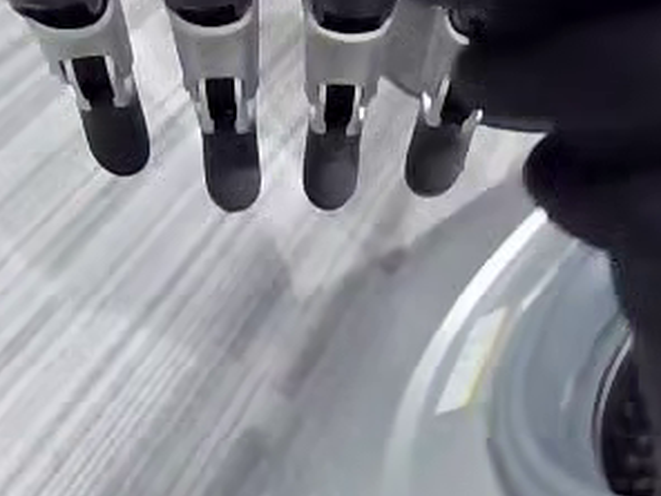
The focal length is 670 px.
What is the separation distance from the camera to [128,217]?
2.025 ft

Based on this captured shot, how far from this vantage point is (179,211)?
641mm

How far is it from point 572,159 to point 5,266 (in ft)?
1.858

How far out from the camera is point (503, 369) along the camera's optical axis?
43.3 centimetres

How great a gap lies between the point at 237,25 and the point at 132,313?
1.603 feet

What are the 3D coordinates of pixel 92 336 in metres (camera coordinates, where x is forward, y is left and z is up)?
(0.566, 0.196, -0.074)

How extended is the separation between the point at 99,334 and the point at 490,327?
32.0cm

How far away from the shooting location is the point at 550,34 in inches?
2.45

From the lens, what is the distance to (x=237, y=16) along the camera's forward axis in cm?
12.8

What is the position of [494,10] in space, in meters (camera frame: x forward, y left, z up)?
(0.067, -0.016, 0.023)

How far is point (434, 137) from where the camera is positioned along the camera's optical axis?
15.3 cm

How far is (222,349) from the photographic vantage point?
60.6cm

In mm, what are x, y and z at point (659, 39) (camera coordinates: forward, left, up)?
(55, -27, 17)

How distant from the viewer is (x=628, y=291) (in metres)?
0.078

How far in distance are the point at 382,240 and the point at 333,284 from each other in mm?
84

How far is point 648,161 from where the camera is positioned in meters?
0.064
